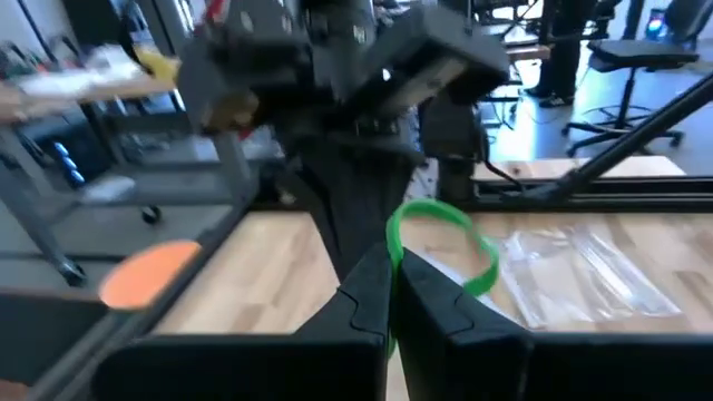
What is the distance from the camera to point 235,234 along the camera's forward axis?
0.607 metres

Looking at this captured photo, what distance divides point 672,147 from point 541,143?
0.723 m

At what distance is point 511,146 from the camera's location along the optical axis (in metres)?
2.471

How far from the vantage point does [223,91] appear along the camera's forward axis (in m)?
0.149

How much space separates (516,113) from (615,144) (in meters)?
2.802

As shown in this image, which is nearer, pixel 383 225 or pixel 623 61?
pixel 383 225

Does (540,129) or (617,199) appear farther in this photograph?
(540,129)

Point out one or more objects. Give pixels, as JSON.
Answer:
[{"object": "green rubber band", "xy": [445, 238]}]

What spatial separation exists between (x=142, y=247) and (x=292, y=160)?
7.336 ft

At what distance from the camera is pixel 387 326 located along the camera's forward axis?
0.205 feet

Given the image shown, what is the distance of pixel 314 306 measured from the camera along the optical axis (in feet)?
1.453

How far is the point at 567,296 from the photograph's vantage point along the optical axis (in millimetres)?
401

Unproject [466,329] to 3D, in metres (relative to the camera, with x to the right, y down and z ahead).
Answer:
(0.018, 0.021, 0.060)

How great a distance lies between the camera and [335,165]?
0.172 metres

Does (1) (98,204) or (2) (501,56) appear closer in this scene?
(2) (501,56)

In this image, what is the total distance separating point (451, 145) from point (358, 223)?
373 millimetres

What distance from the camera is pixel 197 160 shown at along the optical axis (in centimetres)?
218.7

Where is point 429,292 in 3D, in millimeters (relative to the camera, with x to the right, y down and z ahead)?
(14, 18, 74)
